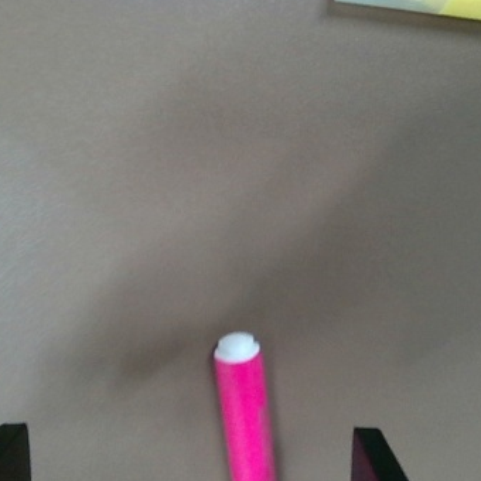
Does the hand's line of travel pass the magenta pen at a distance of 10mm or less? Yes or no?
no
